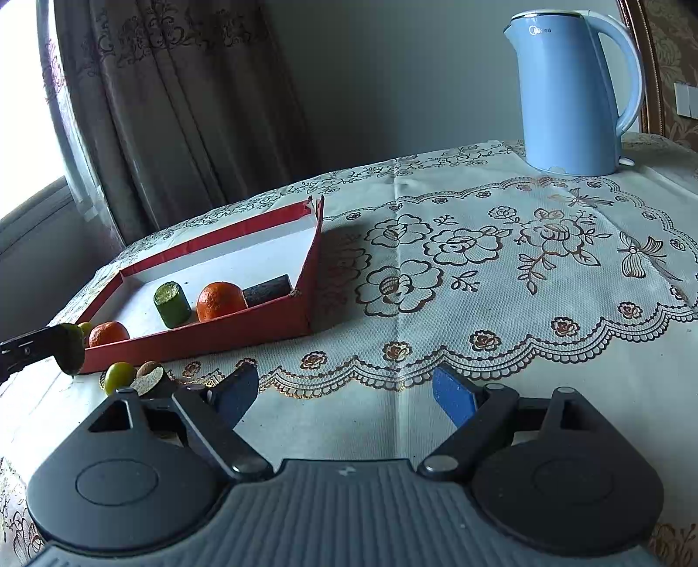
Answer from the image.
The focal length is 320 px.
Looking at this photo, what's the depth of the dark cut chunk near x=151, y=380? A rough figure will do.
0.16 m

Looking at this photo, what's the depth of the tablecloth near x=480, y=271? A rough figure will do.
0.23 m

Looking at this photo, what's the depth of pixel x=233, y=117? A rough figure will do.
0.99 m

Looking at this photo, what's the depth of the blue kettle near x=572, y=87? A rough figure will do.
0.27 m

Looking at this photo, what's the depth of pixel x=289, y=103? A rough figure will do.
1.16 m

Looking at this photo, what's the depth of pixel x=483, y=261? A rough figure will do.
0.23 m

